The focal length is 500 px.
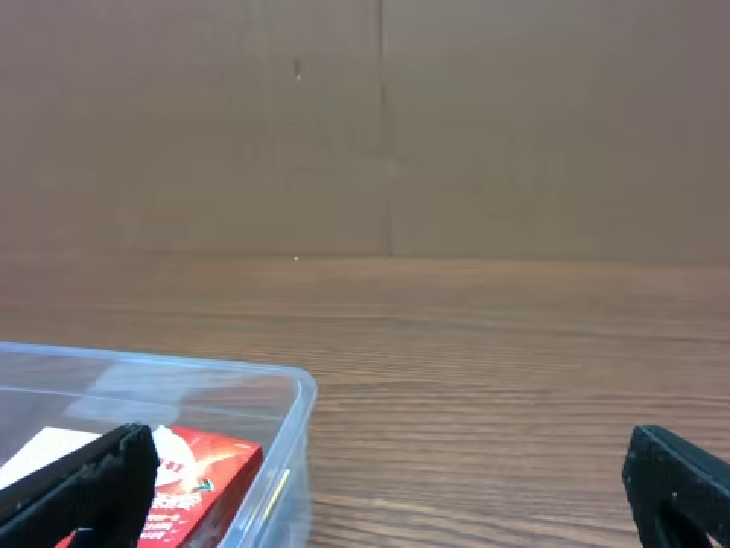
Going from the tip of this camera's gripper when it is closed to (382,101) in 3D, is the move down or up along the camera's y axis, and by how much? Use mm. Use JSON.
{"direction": "up", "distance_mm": 231}

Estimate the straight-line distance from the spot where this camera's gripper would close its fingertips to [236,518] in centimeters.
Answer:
12.7

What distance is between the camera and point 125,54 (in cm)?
59.5

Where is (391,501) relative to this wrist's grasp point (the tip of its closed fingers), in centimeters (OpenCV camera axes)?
(1.3, 10.7, 21.2)

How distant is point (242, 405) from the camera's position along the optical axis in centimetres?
28.3

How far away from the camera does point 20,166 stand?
693 millimetres

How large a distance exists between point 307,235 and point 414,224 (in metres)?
0.142

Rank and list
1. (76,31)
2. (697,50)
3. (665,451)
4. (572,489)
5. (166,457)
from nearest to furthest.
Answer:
(665,451) < (166,457) < (572,489) < (697,50) < (76,31)

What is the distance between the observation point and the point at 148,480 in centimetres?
9.6

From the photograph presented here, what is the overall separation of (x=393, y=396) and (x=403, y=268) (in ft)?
0.789

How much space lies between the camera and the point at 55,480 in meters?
0.072

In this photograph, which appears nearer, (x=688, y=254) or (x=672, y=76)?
(x=672, y=76)

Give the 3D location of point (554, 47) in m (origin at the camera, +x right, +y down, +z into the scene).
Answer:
(0.197, -0.235, 0.502)

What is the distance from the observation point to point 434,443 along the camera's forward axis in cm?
34.7

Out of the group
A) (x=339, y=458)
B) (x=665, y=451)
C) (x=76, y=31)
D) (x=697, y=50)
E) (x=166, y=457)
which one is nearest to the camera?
(x=665, y=451)

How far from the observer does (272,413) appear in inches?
11.00

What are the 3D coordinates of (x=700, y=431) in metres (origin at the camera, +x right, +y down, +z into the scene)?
(0.236, 0.111, 0.336)

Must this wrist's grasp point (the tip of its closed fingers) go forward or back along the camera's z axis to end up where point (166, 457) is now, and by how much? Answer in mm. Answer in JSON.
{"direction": "forward", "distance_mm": 172}

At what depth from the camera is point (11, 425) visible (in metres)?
0.350

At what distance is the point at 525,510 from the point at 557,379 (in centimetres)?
13.4

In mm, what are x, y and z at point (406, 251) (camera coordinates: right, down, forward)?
(55, -28, 635)

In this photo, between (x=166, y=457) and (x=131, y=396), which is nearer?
(x=166, y=457)

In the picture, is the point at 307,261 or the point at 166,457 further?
the point at 307,261

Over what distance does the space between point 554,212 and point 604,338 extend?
0.185 meters

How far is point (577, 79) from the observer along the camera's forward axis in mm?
510

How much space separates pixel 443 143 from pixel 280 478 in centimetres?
44.8

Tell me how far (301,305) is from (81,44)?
0.416 metres
